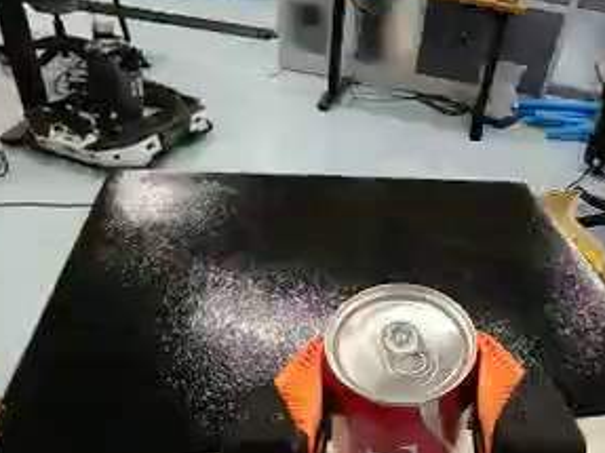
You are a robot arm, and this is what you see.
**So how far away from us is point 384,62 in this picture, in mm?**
The estimated depth of point 384,62 from the camera is 3146 mm.

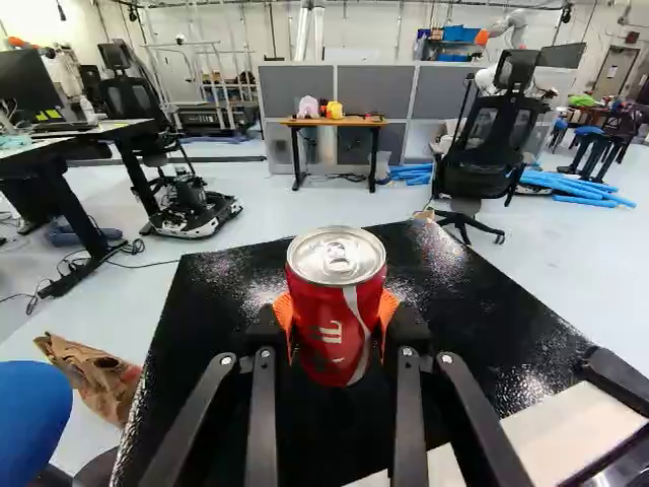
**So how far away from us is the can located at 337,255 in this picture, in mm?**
The estimated depth of the can located at 337,255 from the camera is 135 mm.

